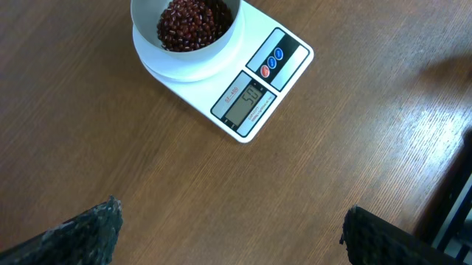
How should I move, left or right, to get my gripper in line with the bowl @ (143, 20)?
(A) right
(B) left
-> (B) left
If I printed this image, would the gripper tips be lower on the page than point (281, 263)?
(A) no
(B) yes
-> (A) no
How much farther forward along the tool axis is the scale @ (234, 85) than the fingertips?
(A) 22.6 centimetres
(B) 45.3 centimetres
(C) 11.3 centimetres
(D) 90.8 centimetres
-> (A) 22.6 centimetres
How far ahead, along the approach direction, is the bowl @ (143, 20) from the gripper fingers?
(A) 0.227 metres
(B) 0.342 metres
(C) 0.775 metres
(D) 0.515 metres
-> (A) 0.227 metres
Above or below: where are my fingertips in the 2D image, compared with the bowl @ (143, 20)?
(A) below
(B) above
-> (A) below
